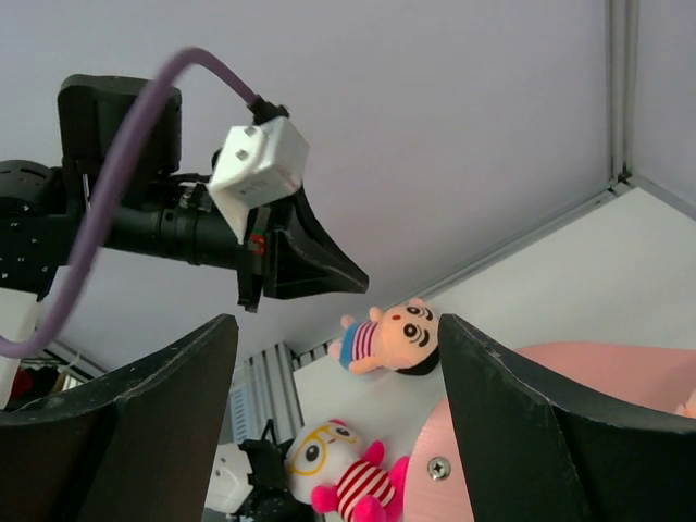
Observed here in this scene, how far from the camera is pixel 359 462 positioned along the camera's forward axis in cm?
55.9

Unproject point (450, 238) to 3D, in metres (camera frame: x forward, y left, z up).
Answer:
(0.800, -0.193, 0.049)

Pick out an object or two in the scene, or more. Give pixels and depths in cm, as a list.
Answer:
- doll (392, 338): 63.9 cm
- pink toy (343, 473): 54.9 cm

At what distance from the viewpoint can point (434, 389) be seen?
2.147 feet

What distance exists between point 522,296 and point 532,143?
10.28 inches

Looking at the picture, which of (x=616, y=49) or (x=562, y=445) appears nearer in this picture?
(x=562, y=445)

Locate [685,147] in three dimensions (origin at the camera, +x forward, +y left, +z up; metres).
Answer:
(0.638, -0.511, 0.178)

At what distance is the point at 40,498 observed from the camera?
0.058 meters

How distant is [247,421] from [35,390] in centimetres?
85.1

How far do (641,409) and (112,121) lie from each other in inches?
11.64

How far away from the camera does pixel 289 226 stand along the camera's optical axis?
279mm

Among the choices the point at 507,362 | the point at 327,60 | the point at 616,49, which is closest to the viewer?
the point at 507,362

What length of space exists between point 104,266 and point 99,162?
0.436 m

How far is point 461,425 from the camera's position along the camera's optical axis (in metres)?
0.121

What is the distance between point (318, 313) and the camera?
32.69 inches

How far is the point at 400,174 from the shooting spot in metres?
0.691

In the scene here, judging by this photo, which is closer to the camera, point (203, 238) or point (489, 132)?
point (203, 238)

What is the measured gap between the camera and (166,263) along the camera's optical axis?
26.57 inches
